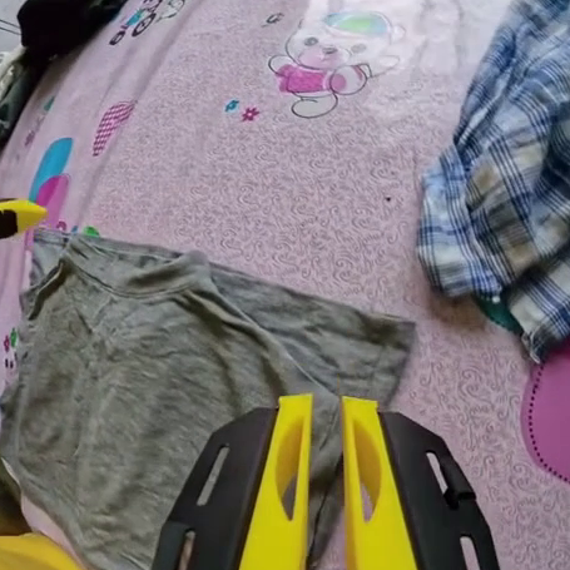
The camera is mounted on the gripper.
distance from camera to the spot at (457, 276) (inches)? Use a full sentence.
From the lens, the spot at (457, 276) is about 7.3 in away.
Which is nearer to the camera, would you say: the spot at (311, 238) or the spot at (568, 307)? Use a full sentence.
Of the two, the spot at (311, 238) and the spot at (568, 307), the one nearest the camera is the spot at (568, 307).
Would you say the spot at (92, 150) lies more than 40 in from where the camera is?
no
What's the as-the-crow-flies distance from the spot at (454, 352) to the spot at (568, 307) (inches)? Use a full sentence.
As the crow flies, the spot at (454, 352) to the spot at (568, 307) is 2.8 in.
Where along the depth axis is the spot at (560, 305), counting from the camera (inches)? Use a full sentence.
Looking through the camera, the spot at (560, 305) is about 6.3 in away.
